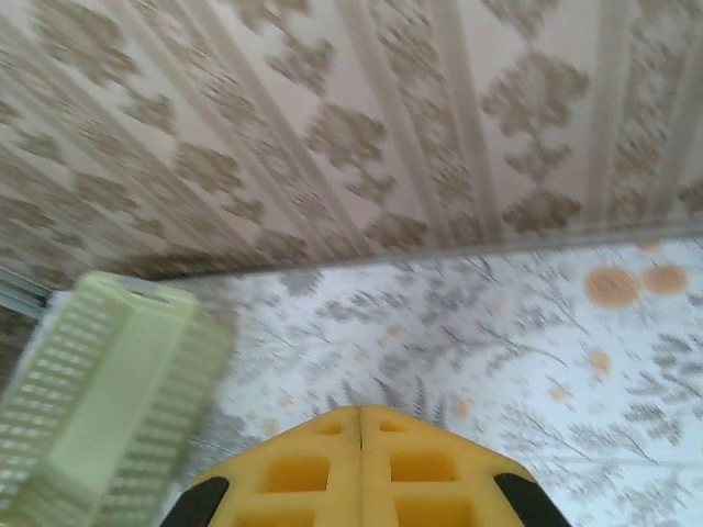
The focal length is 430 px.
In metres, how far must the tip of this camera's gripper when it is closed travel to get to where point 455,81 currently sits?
0.259

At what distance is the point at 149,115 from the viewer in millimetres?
346

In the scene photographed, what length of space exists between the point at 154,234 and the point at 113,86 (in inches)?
8.83

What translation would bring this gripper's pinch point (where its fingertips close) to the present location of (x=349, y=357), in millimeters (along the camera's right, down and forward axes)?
(-6, 58, 332)

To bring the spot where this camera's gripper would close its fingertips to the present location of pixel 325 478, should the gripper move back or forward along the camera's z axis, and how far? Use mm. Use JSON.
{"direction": "back", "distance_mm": 24}

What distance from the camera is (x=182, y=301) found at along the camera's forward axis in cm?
43.8

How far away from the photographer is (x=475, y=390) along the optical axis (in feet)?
1.198

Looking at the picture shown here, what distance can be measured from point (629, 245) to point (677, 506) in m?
0.203

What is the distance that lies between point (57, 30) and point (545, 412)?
0.450 metres

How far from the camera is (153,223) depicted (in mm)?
493

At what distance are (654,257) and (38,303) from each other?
2.813 feet

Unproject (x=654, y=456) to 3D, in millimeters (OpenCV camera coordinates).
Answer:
(210, 136, 298)

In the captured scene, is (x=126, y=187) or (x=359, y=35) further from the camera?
(x=126, y=187)

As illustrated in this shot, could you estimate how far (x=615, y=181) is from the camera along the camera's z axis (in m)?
0.350

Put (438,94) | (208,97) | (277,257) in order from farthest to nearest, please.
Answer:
(277,257) → (208,97) → (438,94)

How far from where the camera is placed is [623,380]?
32.7 centimetres

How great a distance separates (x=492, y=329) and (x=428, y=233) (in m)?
0.120

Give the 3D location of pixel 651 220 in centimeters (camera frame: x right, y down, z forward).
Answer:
(27.0, -3.9, 38.5)

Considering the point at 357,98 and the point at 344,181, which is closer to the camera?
the point at 357,98

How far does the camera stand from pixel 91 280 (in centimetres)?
52.1

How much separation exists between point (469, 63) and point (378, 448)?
0.268 metres

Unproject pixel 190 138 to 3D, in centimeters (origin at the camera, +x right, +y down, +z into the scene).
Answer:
(-14.0, -10.6, 36.5)

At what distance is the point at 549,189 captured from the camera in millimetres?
368

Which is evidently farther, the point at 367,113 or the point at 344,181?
the point at 344,181

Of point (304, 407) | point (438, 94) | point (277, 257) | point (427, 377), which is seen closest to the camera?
point (438, 94)

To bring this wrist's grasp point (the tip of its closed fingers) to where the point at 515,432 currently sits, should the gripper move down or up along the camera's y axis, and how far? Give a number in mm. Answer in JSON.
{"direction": "down", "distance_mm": 98}

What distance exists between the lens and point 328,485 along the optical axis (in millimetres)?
61
